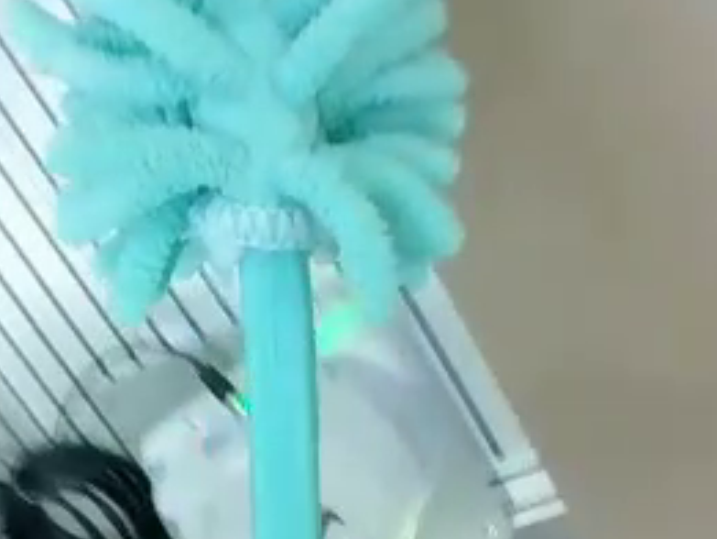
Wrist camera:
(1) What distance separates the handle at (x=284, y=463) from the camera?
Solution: 12.1 centimeters.
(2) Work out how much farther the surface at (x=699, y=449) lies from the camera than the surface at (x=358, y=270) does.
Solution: 36.6 centimeters.
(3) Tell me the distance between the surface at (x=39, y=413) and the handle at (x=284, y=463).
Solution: 67.6 centimeters.
